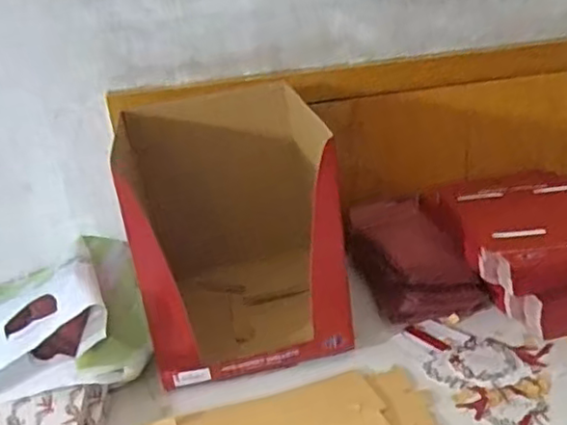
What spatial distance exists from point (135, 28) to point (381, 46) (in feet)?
1.02

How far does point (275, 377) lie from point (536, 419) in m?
0.25

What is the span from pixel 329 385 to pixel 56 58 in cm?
50.7

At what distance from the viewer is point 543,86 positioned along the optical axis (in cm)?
87.1

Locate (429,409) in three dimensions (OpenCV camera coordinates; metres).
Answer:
(0.137, 0.185, 0.595)

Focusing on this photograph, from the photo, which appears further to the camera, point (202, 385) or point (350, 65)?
point (350, 65)

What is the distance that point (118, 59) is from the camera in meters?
0.80

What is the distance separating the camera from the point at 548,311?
0.65 metres

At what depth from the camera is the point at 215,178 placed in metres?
0.80

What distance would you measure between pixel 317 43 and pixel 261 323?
1.198ft

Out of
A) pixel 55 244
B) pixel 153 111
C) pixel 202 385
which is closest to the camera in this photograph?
pixel 202 385

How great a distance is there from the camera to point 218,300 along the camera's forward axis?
791 mm

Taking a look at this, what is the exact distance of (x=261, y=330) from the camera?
28.56 inches

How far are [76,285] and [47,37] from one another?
0.34 m

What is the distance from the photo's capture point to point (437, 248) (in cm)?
76.9

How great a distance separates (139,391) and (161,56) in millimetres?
400

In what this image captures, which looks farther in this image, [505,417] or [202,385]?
[202,385]

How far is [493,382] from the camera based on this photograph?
61.8 centimetres

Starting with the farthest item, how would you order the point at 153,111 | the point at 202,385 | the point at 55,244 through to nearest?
the point at 55,244 → the point at 153,111 → the point at 202,385

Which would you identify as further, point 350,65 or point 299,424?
point 350,65

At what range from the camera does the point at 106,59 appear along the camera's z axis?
2.625 ft

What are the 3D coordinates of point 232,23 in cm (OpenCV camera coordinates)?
(-6.3, -23.7, 80.9)

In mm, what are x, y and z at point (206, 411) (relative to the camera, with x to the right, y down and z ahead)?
(-73, 190, 617)
